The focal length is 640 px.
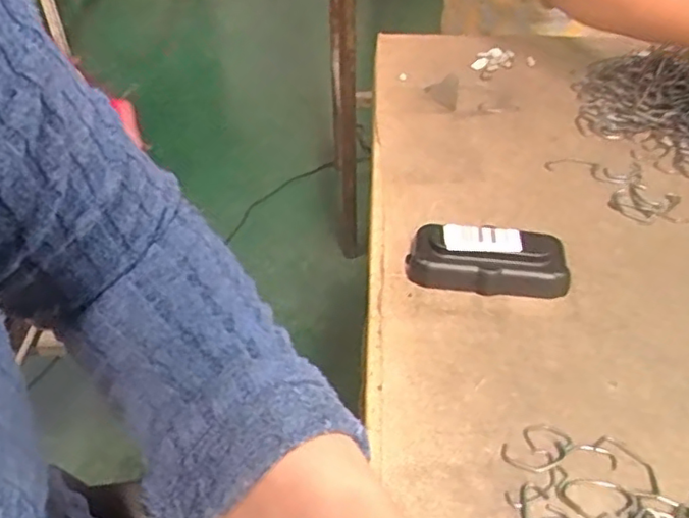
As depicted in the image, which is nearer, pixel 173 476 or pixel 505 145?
pixel 173 476

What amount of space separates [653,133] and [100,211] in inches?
21.26

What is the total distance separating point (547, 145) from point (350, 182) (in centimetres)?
108.8

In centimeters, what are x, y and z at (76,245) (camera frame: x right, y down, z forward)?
(-10.1, -0.5, 24.1)

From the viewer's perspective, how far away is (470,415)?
37.6 cm

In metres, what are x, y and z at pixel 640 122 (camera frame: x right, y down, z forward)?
(0.287, -0.132, 0.619)

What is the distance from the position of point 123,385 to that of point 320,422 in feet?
0.306

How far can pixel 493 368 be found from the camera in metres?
0.403

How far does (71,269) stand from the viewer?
0.252 m

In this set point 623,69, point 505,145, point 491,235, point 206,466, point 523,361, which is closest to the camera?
point 206,466

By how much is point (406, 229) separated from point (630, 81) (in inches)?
12.80

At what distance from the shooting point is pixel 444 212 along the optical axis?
0.510 metres

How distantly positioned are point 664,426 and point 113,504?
318mm

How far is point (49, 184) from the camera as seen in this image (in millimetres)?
210

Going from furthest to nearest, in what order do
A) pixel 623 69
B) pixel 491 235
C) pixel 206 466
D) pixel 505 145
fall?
1. pixel 623 69
2. pixel 505 145
3. pixel 491 235
4. pixel 206 466

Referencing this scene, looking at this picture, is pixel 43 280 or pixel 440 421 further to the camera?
pixel 440 421

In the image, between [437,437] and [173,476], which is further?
[437,437]

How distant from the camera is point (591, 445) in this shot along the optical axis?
364mm

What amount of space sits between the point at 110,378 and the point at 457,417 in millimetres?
202

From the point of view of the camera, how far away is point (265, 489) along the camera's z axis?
20.5 centimetres

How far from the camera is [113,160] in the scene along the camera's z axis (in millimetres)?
244

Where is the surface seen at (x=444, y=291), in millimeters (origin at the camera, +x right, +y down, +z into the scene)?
(71, 23, 452)

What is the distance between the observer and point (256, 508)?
0.669 ft
